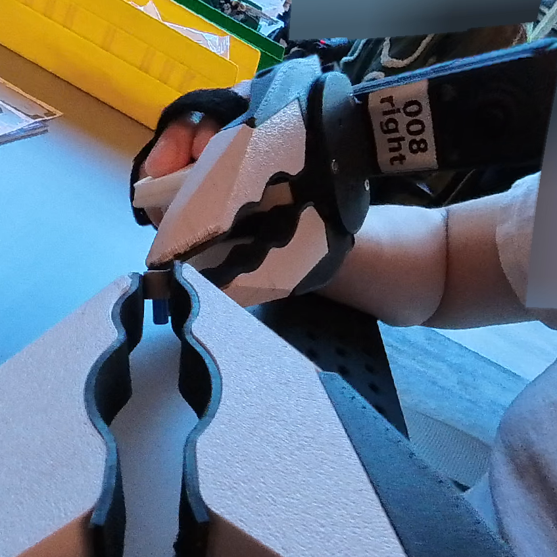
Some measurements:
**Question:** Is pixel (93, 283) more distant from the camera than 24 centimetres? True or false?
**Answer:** True

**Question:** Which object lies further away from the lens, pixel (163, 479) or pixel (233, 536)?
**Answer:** pixel (163, 479)

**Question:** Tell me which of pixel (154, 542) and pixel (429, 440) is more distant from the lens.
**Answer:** It's pixel (429, 440).

